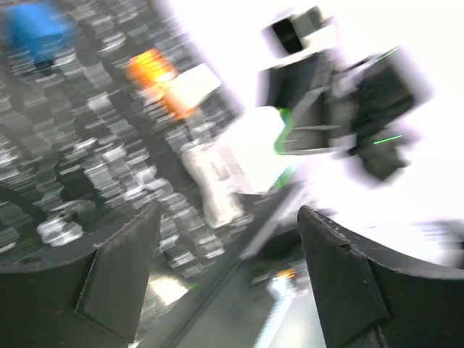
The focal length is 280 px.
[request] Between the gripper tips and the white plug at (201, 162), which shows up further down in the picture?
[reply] The gripper tips
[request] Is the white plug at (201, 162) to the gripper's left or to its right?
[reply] Left
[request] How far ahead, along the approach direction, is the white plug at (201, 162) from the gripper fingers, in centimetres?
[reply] ~31.1 centimetres
